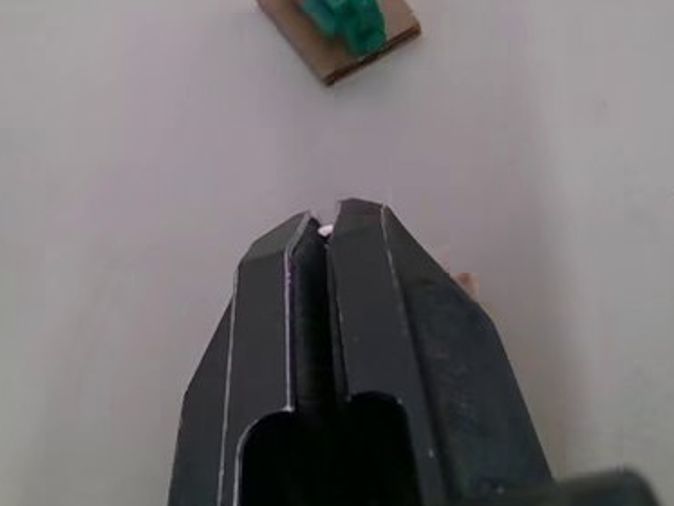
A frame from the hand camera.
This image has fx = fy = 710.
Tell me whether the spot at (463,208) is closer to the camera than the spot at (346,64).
Yes
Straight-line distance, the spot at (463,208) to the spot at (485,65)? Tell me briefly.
Going straight from the spot at (463,208) to the spot at (485,65) covers 3.5 cm.
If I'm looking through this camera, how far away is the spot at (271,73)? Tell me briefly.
From the lens, the spot at (271,73) is about 14.5 cm away.
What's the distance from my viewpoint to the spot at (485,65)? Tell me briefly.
The spot at (485,65) lies at roughly 14.0 cm from the camera.
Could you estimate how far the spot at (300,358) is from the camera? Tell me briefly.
From the viewpoint of this photo, the spot at (300,358) is 7.1 cm away.
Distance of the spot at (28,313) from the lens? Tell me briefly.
From where the picture was taken, the spot at (28,313) is about 12.4 cm away.
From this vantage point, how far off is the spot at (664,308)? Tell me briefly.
In this image, the depth of the spot at (664,308) is roughly 10.9 cm.
